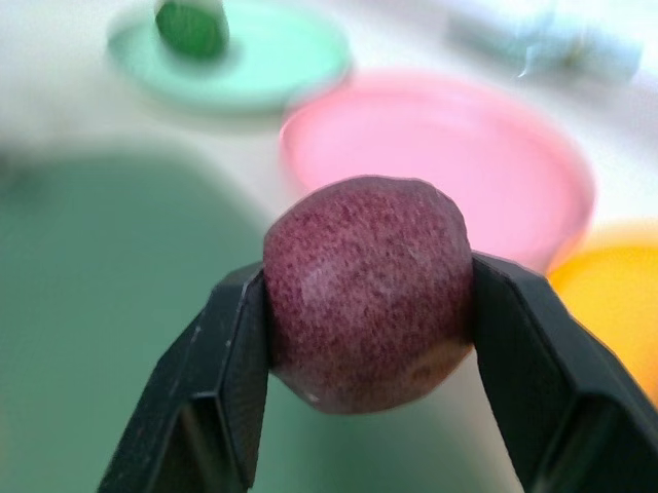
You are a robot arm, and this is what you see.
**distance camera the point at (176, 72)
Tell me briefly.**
341 mm.

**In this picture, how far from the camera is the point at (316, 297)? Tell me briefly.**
Its depth is about 78 mm.

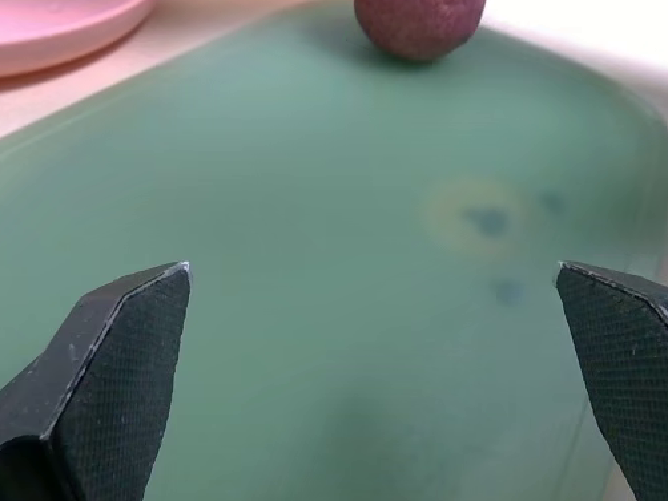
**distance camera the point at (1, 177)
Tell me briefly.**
177 mm.

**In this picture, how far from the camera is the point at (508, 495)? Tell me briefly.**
Its depth is about 124 mm.

